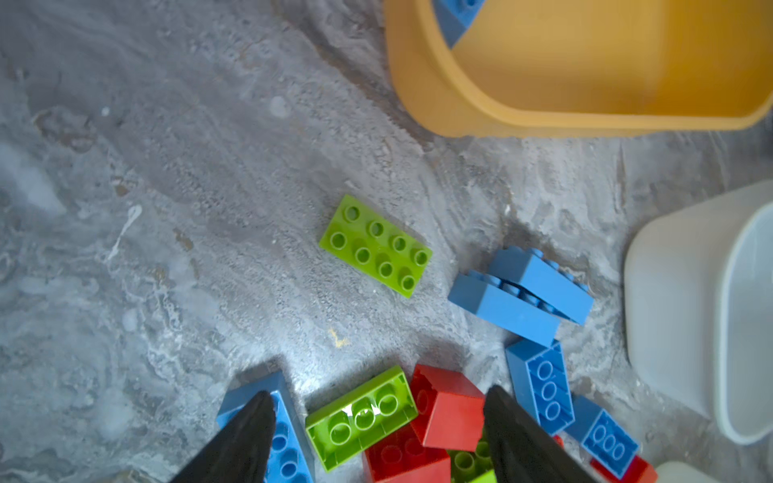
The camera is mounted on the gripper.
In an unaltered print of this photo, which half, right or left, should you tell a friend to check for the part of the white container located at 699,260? right
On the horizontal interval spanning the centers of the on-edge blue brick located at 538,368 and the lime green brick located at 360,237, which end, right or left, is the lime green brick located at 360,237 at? left
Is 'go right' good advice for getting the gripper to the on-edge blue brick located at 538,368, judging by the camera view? yes
